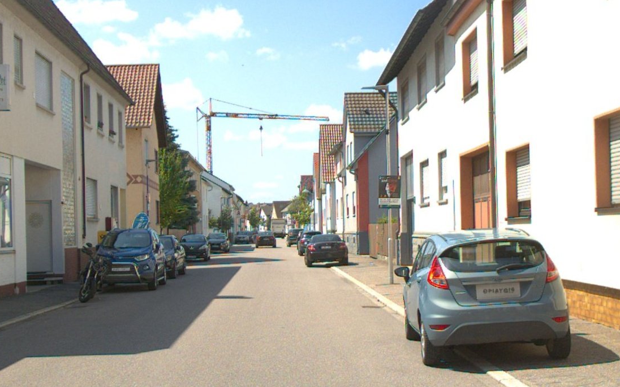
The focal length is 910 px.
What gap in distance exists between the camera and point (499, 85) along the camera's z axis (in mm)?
18872

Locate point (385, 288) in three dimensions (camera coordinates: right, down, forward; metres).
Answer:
(1.92, 2.32, 23.20)

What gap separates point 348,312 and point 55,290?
11.0 m

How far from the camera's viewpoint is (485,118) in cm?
2016

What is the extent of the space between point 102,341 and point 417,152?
19.8m

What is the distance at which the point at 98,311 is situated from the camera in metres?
18.8

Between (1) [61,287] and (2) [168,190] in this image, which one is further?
(2) [168,190]

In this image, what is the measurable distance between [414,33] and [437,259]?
16673 millimetres

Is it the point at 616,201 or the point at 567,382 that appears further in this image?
the point at 616,201

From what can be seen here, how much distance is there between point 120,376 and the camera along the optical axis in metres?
9.64

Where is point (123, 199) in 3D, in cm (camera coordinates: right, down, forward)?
(-818, 25, 3978)

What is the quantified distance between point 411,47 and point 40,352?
18.8m

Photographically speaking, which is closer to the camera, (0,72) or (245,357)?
(245,357)

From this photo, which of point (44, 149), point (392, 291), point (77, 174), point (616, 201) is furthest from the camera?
point (77, 174)

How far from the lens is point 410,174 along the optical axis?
1348 inches

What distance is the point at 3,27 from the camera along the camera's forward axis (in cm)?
2190

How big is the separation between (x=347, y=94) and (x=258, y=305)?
38.5m

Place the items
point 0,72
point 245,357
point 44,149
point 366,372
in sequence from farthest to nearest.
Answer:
point 44,149, point 0,72, point 245,357, point 366,372

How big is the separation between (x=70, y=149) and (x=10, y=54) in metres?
7.00

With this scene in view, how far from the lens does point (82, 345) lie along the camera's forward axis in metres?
12.7

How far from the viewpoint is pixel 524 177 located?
17.8 m

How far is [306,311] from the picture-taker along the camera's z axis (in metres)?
17.5

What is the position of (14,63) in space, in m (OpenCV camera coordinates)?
(-7.36, -3.08, 22.70)
